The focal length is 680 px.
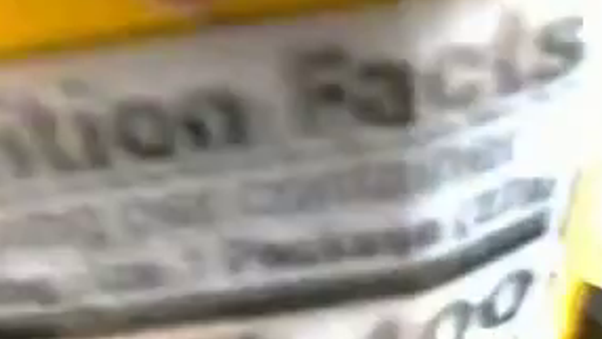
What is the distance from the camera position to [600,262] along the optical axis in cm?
14.6

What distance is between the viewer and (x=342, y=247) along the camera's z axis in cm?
4.7

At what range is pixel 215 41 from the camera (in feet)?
0.127

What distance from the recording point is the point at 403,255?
0.157ft

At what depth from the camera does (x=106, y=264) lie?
0.047 m

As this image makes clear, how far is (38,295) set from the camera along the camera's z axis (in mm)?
48

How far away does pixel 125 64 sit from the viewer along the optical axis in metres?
0.039

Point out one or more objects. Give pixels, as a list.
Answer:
- yellow box [224, 169]
